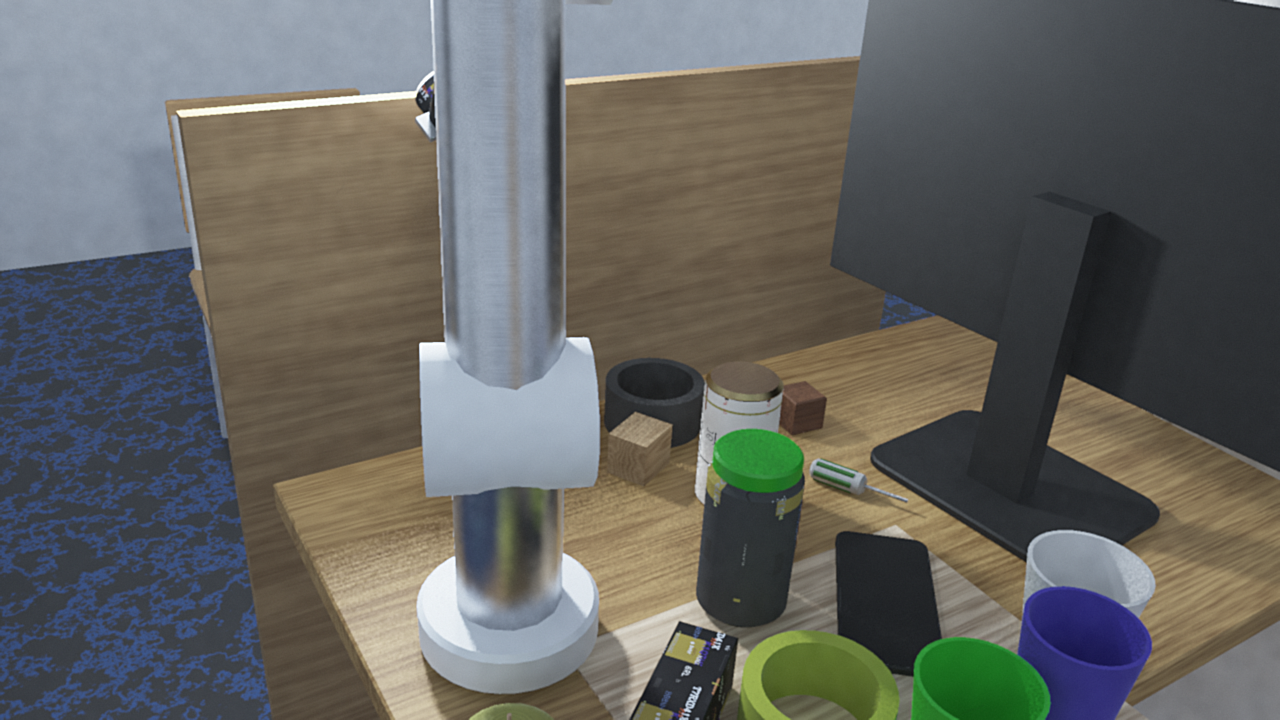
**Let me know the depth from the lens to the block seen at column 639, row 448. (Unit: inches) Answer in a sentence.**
The block seen at column 639, row 448 sits about 36 inches away.

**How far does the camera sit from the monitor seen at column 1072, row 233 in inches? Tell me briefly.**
32 inches from the camera.

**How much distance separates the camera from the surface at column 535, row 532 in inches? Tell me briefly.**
Roughly 27 inches.

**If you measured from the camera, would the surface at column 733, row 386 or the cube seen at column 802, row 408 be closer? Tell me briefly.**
the surface at column 733, row 386

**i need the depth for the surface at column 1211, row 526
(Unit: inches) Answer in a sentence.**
The surface at column 1211, row 526 sits about 36 inches away.

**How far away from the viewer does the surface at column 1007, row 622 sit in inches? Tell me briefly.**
Looks like 31 inches.

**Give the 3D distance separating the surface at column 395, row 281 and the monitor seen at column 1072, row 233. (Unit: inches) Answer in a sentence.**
The distance is about 25 inches.

